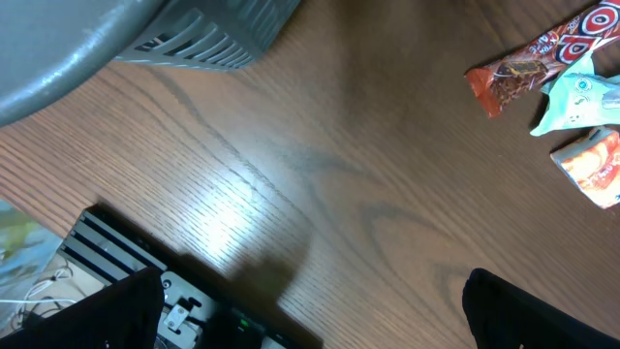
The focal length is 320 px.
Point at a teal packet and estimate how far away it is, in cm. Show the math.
Position in the image: (584, 93)
Edges: (569, 66), (578, 127)
Span in the image = sqrt((578 - 569)^2 + (127 - 66)^2) = 62 px
Physical span: about 5.6 cm
Depth = focal length * physical span / span in the image = 320 * 5.6 / 62 = 28.9 cm
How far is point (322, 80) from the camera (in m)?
0.317
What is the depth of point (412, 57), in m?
0.312
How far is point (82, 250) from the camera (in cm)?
33.3
